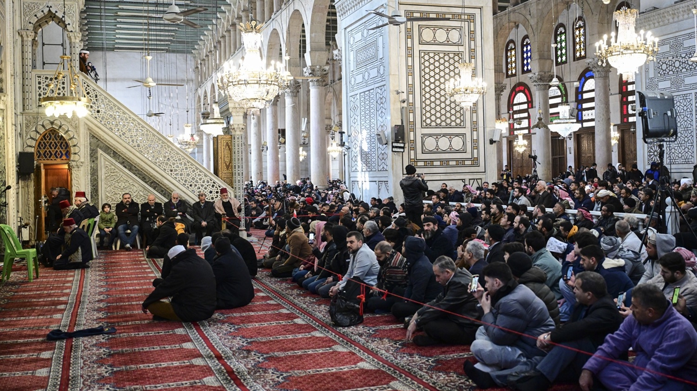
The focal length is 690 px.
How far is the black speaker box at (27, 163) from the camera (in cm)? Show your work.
Edge pixels: (26, 151), (26, 175)
Real size ≈ 33.5 cm
Size in the image = 175 - 151 = 24 px
Depth = focal length * real size / size in the image = 690 * 33.5 / 24 = 963.1 cm
